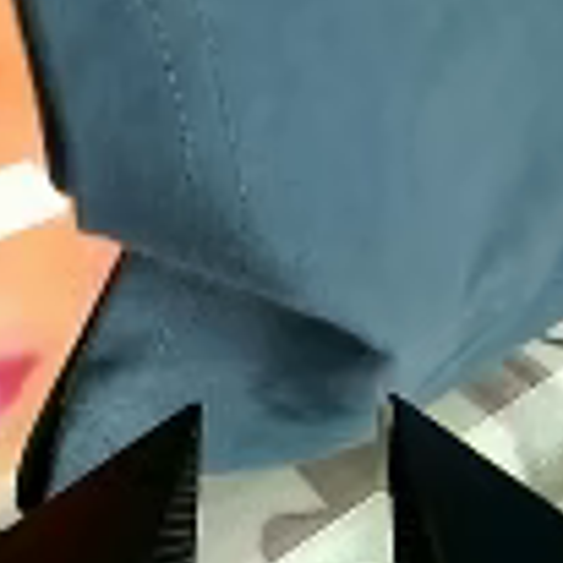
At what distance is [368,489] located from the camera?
308 mm

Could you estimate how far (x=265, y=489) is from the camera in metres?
0.280

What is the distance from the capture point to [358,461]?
30.1 cm

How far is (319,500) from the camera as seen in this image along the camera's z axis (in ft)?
0.976
